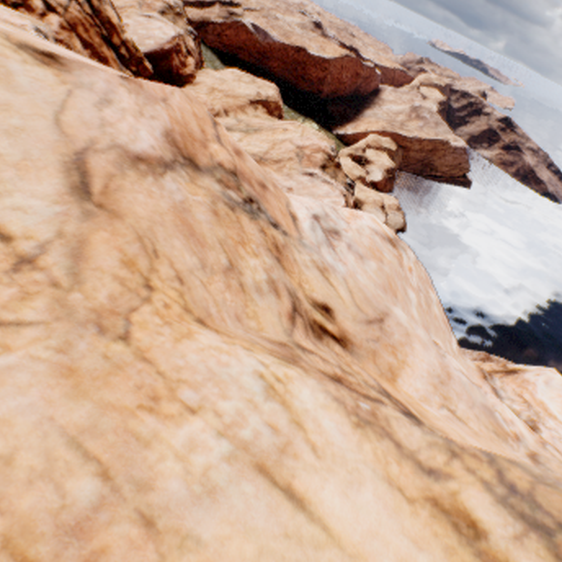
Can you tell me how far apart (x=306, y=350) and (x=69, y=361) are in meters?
3.59

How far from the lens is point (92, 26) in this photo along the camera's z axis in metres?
41.9

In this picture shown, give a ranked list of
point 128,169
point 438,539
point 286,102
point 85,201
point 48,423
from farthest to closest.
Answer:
point 286,102 > point 128,169 > point 85,201 > point 438,539 > point 48,423

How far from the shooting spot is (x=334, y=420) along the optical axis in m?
6.40

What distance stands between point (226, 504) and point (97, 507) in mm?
1052

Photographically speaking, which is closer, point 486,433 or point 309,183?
point 486,433

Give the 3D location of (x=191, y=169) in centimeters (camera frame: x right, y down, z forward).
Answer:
(-145, -192, 875)

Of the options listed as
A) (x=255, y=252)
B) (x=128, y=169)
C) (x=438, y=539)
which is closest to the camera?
(x=438, y=539)

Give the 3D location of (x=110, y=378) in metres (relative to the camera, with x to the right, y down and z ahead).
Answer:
(-1.56, 0.84, 5.36)

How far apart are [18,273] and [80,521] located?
2.51 meters

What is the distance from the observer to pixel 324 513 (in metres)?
5.32

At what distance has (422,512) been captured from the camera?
5.91 metres

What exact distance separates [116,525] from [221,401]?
1638 mm

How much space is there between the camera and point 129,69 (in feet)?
153

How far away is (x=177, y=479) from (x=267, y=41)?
252 feet

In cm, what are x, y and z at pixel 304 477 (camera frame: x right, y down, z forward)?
(27, 185, 554)

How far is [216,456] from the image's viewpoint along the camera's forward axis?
5.24 meters

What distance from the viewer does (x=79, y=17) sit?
4073 centimetres

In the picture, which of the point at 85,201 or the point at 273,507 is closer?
the point at 273,507

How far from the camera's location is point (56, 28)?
38588mm

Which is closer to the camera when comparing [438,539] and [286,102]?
[438,539]

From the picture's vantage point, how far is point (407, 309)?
13970mm

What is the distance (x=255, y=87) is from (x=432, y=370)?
186ft
